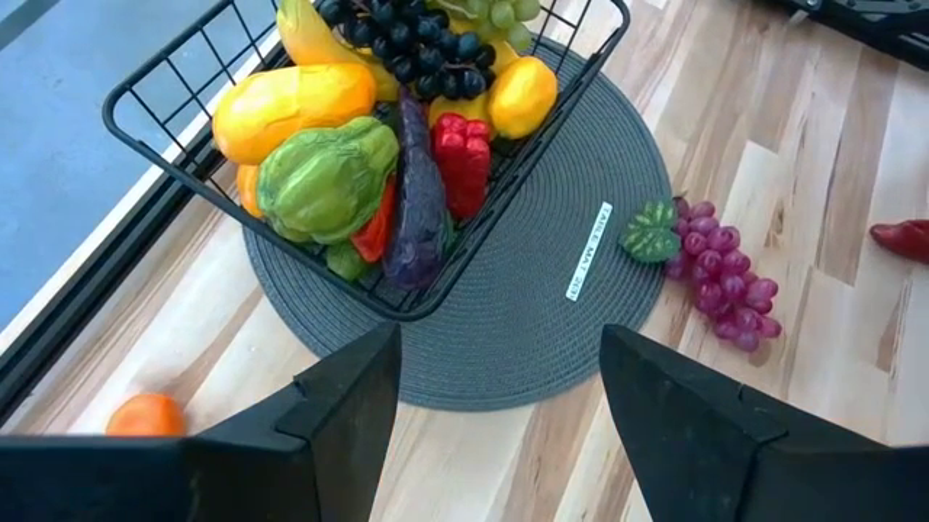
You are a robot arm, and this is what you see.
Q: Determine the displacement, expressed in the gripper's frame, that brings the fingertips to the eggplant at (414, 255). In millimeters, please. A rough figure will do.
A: 43 mm to the left; 37 mm down; 175 mm forward
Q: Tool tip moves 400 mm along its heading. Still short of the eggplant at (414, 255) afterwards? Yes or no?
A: no
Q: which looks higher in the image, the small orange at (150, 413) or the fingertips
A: the fingertips
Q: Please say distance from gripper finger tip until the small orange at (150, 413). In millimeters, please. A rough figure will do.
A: about 294 mm
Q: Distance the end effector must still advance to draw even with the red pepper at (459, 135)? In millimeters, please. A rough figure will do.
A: about 253 mm
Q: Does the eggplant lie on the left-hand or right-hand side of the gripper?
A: left
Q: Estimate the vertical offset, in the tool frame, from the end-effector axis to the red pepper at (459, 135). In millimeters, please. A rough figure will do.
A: 28 mm up
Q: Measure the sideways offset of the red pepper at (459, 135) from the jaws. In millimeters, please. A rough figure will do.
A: 17 mm to the left
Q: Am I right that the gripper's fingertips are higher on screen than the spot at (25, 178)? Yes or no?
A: no
